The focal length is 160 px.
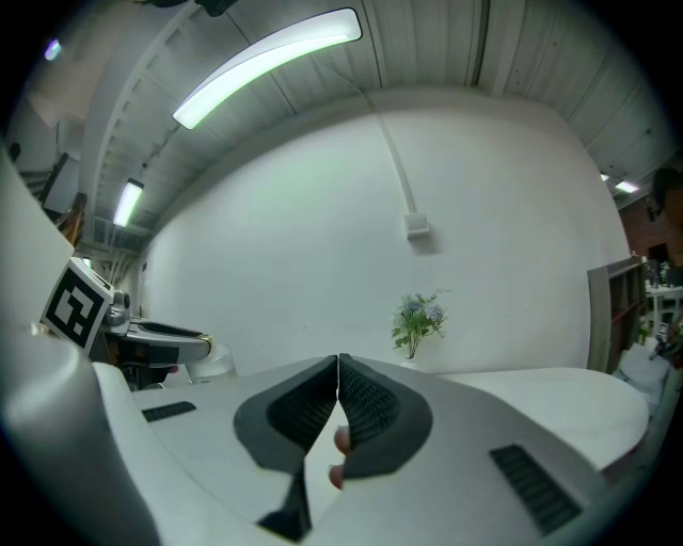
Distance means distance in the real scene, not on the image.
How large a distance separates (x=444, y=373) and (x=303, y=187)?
3.487 feet

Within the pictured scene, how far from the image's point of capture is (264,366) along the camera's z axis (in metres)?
0.696

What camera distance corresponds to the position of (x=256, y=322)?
74.6 cm

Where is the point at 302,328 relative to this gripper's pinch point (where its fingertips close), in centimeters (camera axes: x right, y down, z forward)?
(-15.9, 18.4, 56.3)

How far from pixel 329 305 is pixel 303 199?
1.785ft

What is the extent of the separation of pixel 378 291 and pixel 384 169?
0.575 m

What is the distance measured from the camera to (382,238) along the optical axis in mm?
629

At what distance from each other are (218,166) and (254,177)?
75.9cm

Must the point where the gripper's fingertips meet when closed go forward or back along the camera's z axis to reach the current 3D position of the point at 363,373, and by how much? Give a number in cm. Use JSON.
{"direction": "back", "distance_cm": 2.5}

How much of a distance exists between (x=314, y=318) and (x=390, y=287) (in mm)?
334

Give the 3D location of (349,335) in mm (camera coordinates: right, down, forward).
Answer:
(34, 239, 608)

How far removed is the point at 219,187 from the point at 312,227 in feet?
3.602

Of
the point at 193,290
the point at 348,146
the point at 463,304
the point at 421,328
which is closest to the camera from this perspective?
the point at 421,328

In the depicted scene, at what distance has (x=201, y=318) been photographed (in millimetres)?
899

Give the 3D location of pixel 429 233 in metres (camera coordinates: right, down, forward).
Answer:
(0.349, -0.163, 0.578)

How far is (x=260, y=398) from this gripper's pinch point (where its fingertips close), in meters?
0.058

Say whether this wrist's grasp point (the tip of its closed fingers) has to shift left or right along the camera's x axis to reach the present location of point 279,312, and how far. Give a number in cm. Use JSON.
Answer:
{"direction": "left", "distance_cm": 28.1}

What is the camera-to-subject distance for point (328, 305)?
2.138 ft

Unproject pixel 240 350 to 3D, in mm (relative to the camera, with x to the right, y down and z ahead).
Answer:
(-548, 417, 754)

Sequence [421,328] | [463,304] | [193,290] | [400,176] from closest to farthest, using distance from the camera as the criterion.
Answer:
[421,328] < [463,304] < [400,176] < [193,290]

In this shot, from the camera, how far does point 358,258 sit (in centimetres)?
64.5

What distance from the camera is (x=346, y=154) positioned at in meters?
0.748

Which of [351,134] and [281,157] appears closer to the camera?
[351,134]

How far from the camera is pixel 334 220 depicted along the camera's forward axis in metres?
0.703

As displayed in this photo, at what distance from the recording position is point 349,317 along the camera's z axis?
24.41 inches

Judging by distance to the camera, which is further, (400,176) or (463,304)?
(400,176)

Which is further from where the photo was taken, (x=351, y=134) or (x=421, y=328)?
(x=351, y=134)
